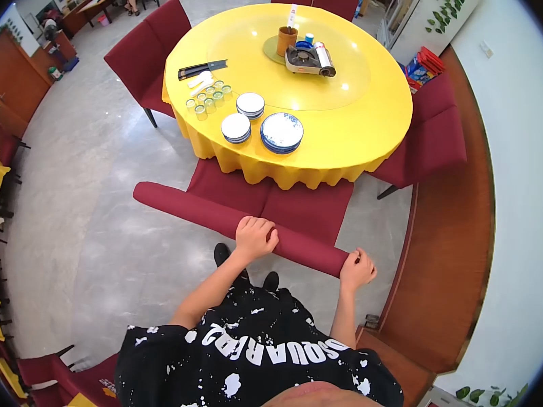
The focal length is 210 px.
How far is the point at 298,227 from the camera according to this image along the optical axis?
3.157 ft

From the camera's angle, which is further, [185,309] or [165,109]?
[165,109]

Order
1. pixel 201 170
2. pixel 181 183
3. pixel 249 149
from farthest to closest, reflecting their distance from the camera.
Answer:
1. pixel 181 183
2. pixel 201 170
3. pixel 249 149

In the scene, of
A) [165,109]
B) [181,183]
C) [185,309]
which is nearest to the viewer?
[185,309]

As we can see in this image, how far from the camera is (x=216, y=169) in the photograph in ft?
3.555

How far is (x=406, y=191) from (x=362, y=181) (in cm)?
47.6

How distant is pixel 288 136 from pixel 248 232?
43.3 cm

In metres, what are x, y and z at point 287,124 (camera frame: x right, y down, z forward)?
(0.064, -0.314, 0.789)

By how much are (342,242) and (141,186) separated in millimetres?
1430

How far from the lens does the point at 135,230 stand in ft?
4.666

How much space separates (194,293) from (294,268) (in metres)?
1.092

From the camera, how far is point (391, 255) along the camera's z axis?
1.531 m

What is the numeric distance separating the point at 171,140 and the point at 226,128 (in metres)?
1.135

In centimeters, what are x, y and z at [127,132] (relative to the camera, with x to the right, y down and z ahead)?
(-142.3, -70.1, 162.8)

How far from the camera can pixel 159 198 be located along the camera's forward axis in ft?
1.967

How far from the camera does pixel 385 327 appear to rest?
1.303 m

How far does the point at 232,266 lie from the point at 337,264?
29.0cm

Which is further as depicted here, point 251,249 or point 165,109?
point 165,109

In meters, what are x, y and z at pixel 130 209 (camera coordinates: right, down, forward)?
(-1.188, 0.054, 1.489)

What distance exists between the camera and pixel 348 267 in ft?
1.735

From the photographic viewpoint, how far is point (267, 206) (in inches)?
41.39

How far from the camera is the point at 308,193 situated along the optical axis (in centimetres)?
102.1

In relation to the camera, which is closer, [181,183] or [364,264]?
[364,264]
